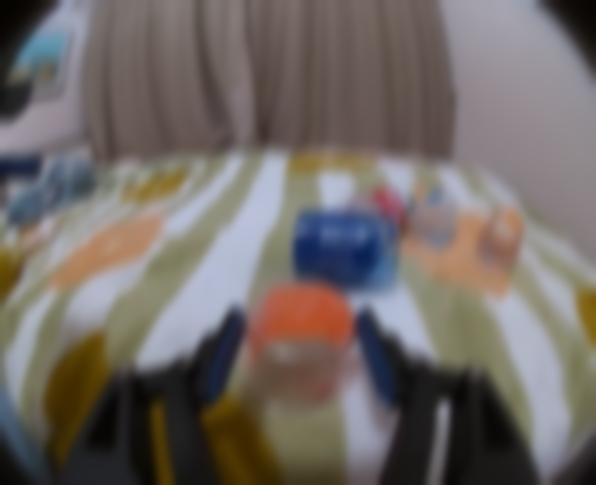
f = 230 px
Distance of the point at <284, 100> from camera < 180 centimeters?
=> yes
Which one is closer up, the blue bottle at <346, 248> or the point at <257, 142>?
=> blue bottle at <346, 248>
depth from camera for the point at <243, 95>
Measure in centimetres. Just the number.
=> 67.9
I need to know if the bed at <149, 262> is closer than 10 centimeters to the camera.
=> no
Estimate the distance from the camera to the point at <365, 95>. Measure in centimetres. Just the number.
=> 78.3
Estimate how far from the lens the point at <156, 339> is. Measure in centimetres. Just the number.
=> 13.6
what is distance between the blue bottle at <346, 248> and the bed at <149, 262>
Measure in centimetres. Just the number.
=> 22.2
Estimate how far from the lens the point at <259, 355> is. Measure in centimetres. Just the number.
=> 9.5
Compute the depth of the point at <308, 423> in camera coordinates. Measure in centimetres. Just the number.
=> 9.7
